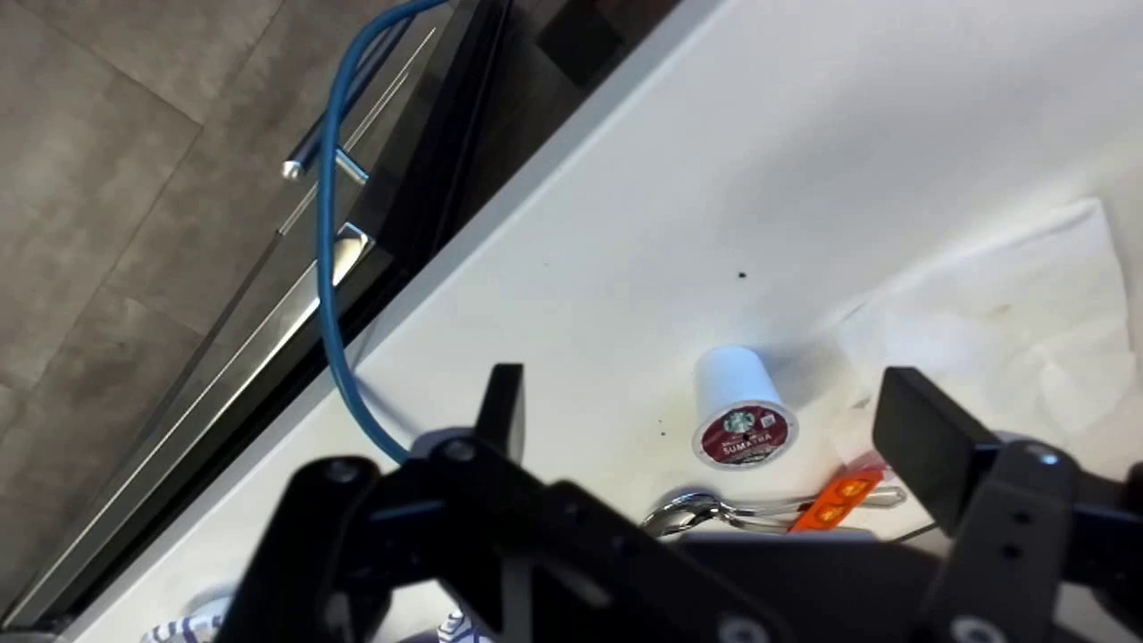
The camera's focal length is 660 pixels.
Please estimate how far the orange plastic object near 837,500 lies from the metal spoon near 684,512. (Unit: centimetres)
9
